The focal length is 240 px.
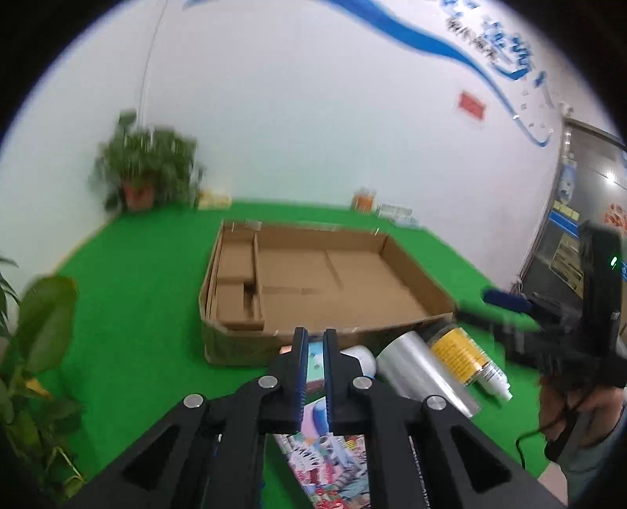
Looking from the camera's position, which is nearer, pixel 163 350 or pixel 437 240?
pixel 163 350

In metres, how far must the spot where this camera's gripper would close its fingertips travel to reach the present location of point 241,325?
0.194

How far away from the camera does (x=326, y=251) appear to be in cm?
62.4

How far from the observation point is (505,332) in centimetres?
13.4

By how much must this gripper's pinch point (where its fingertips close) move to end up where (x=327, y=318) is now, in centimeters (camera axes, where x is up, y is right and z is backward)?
(-5.2, 2.3, -29.4)

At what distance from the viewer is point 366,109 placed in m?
0.858

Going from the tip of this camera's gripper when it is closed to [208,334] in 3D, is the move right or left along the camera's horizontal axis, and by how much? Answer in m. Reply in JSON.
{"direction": "left", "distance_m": 0.133}

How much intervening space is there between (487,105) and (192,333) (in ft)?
5.516

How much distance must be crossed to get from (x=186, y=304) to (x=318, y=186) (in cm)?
80.3

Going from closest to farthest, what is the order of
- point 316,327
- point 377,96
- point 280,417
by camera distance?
point 280,417 → point 316,327 → point 377,96

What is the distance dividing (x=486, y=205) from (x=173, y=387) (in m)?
1.761

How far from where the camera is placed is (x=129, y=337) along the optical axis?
0.295 metres

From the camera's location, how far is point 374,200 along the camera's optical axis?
3.632ft

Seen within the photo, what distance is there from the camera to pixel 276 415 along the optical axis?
2.67 inches

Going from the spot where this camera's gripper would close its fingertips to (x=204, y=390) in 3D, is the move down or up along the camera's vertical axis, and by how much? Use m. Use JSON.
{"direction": "down", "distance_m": 0.122}

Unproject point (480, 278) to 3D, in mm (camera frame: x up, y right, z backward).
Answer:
(-30, 576, -697)

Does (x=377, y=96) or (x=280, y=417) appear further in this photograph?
(x=377, y=96)

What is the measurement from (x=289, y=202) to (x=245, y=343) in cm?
84.4

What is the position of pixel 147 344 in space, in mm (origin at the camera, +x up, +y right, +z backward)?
(-115, -257, -297)

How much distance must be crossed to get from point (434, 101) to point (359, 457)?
1330mm

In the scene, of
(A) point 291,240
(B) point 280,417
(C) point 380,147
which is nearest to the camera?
(B) point 280,417

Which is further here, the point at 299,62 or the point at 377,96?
the point at 377,96

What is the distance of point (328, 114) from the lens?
2.798 feet

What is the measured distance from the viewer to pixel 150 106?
0.650m

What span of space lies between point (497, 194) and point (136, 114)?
6.680 ft

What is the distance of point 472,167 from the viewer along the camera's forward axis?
3.578ft

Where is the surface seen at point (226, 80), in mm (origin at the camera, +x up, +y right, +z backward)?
(744, -343, -684)
